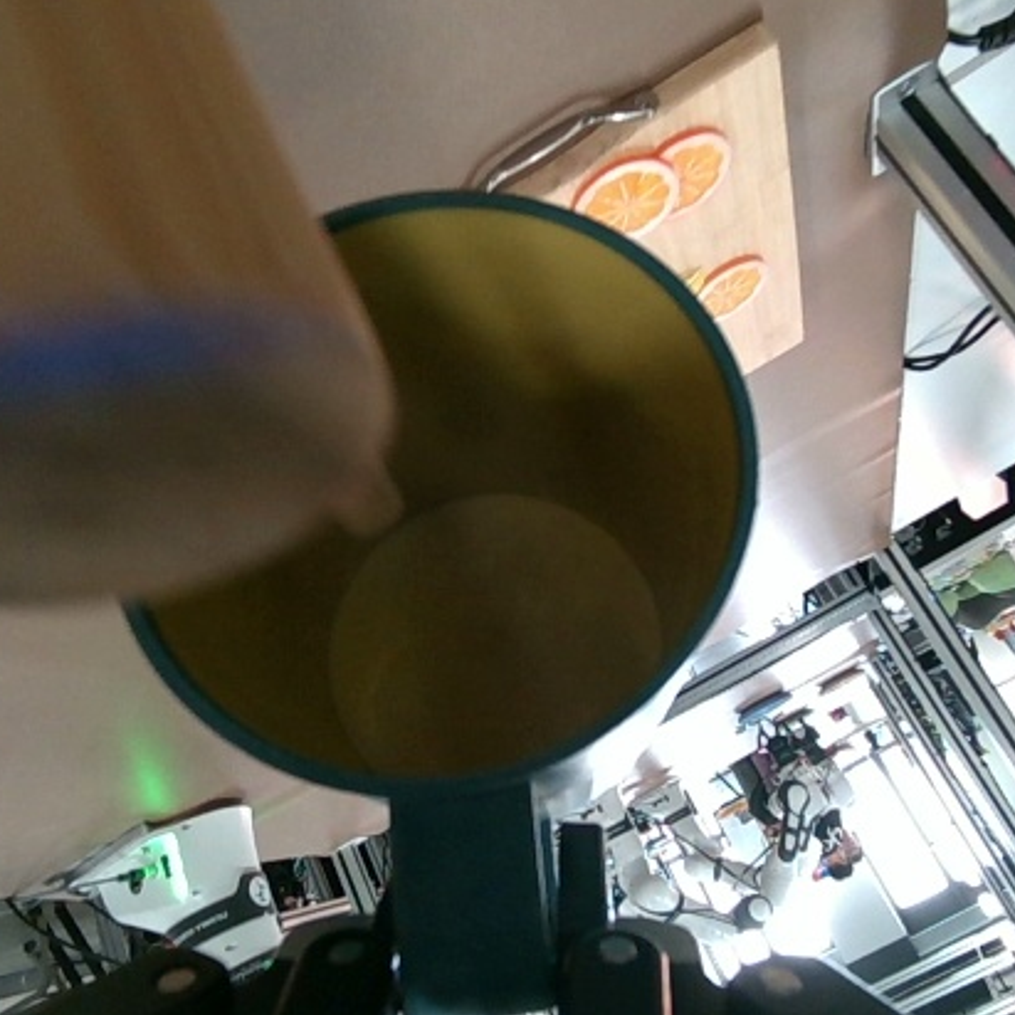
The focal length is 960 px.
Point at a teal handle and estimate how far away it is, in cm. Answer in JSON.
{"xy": [470, 850], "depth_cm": 11.6}
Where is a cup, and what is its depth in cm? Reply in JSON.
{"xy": [438, 665], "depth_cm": 17.1}
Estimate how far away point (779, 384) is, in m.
0.84
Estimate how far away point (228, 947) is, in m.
1.11
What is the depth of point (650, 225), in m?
0.51
